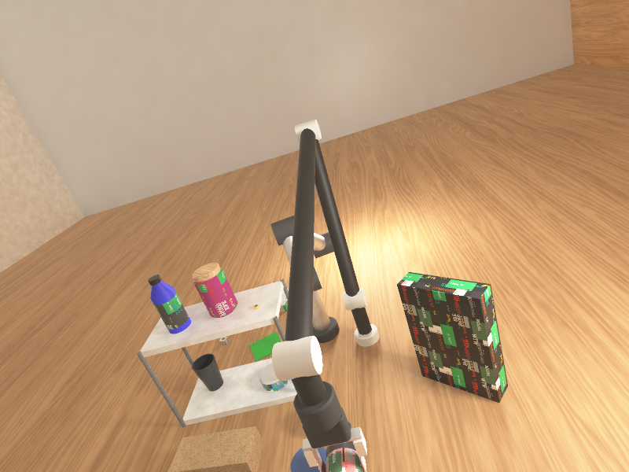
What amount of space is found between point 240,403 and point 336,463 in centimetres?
53.8

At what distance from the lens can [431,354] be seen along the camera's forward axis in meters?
0.947

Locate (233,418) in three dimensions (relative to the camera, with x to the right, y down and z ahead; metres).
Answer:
(-0.218, 0.488, 1.088)

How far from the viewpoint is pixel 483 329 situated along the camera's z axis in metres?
0.802

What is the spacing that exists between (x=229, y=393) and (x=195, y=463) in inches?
9.70

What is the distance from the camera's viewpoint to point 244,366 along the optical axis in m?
1.244

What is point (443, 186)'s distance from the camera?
207.4cm

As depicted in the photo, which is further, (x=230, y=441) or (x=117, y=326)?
(x=117, y=326)

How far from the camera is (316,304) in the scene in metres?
1.215

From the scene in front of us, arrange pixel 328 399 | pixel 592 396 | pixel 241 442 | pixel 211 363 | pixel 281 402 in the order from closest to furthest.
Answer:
1. pixel 328 399
2. pixel 592 396
3. pixel 241 442
4. pixel 281 402
5. pixel 211 363

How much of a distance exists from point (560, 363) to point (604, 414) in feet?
0.477

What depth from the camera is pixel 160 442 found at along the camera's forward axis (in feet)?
3.584

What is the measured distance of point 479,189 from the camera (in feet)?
6.235

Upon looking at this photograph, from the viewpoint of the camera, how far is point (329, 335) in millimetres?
1238

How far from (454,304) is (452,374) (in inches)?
8.41

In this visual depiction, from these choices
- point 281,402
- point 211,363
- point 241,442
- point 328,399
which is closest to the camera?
point 328,399

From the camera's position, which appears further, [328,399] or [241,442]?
[241,442]

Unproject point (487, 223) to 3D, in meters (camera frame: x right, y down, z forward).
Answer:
(0.678, -0.051, 1.594)

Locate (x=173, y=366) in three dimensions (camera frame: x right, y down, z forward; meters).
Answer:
(-0.484, 0.449, 1.390)

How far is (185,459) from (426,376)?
60.2 centimetres

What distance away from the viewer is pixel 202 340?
998 mm

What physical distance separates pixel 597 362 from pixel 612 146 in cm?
139.7

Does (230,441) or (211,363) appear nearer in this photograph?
(230,441)
